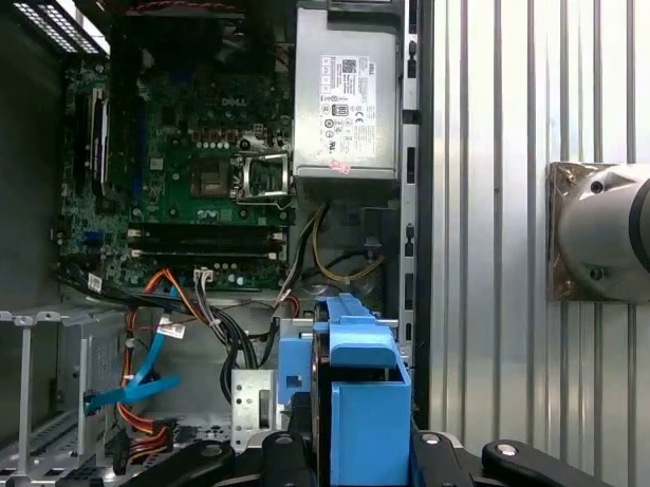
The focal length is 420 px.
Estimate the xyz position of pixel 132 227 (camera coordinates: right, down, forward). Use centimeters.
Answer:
(-19.9, -1.6, 43.0)

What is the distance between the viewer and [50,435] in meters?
0.367

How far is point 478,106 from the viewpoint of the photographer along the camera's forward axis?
48.8 cm

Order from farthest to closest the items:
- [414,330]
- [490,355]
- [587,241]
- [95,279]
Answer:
[490,355], [587,241], [95,279], [414,330]

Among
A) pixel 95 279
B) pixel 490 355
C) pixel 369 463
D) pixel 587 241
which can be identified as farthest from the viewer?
pixel 490 355

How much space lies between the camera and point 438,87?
1.596ft

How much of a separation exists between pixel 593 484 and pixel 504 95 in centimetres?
48.1

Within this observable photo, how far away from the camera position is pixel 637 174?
1.360 ft

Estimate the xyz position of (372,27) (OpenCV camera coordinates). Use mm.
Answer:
(36, -165, 321)

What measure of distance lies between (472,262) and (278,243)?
0.729 feet

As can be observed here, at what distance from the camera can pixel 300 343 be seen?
29.6 cm

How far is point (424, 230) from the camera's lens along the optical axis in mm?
301

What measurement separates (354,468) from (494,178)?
1.459 feet

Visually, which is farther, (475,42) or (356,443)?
(475,42)

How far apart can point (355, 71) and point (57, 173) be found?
13.09 inches

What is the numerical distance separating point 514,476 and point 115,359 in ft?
1.175

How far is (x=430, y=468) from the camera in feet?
0.315

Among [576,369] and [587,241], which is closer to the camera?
[587,241]

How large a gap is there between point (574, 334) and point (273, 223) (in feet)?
1.206

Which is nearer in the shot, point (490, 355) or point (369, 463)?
point (369, 463)

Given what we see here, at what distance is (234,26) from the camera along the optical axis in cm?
33.5

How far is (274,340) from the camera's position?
0.397 m

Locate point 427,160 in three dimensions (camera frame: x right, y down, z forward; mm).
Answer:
(74, -60, 305)
